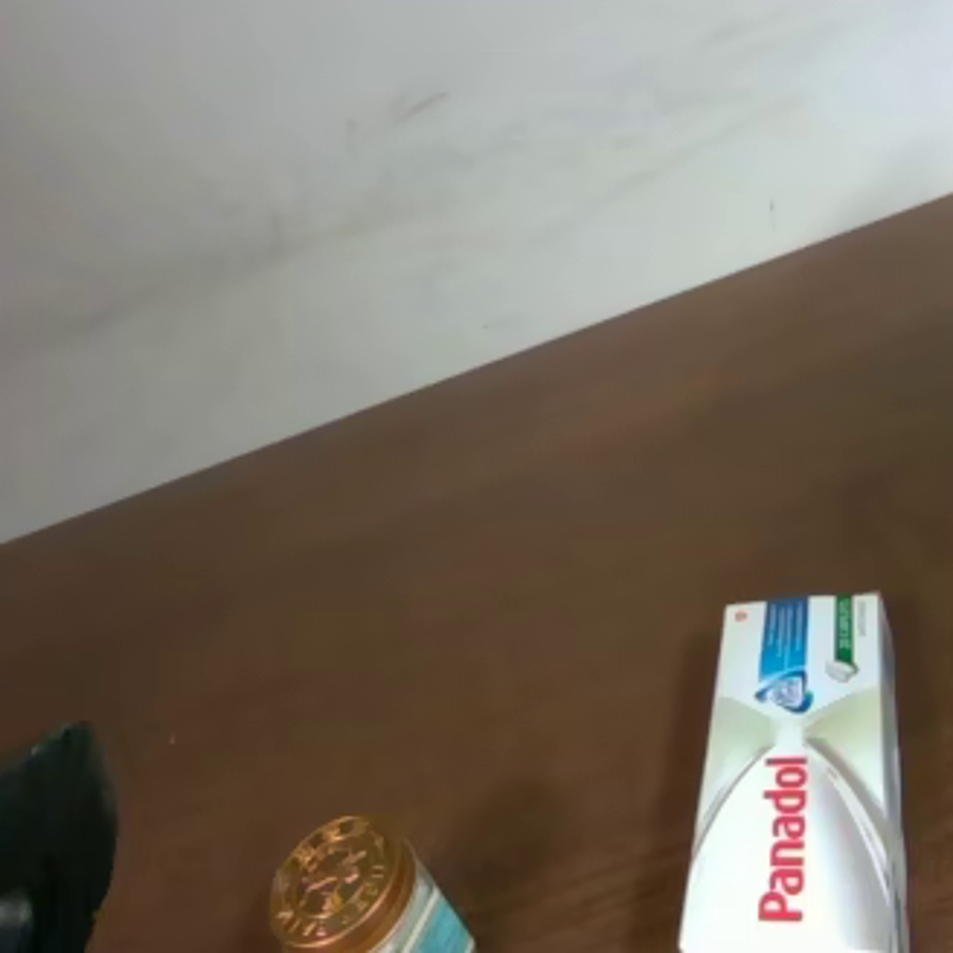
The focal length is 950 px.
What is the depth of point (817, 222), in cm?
61.2
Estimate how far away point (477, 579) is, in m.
0.43
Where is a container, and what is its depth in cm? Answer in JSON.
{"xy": [355, 899], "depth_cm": 22.9}
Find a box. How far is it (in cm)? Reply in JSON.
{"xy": [794, 864], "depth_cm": 23.3}
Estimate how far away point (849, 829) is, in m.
0.24
